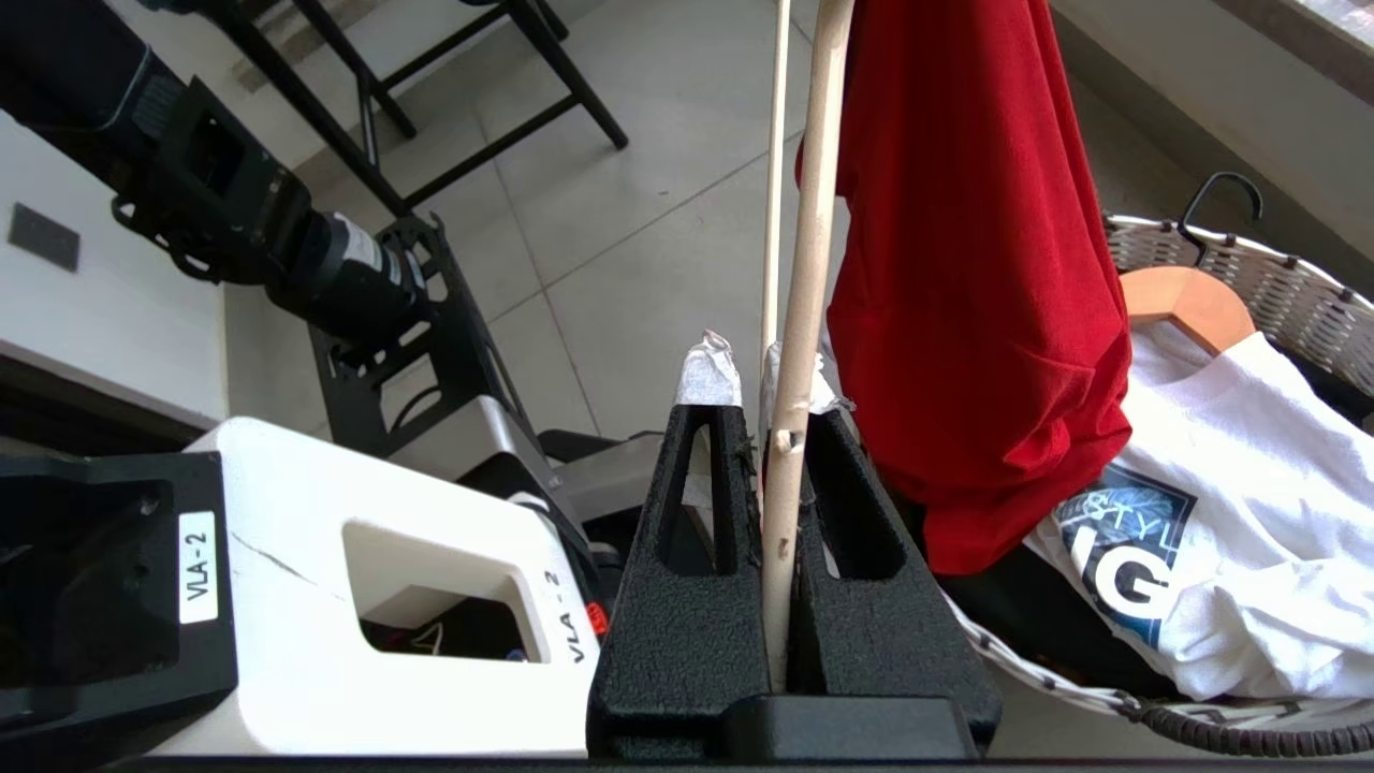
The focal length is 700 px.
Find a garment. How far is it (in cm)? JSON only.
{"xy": [1214, 543], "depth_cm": 43.1}
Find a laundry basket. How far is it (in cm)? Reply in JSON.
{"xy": [1314, 318], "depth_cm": 48.8}
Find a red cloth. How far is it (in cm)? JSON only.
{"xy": [980, 336], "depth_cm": 40.7}
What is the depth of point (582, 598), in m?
0.453
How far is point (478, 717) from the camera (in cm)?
29.5
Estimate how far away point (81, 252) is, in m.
1.138
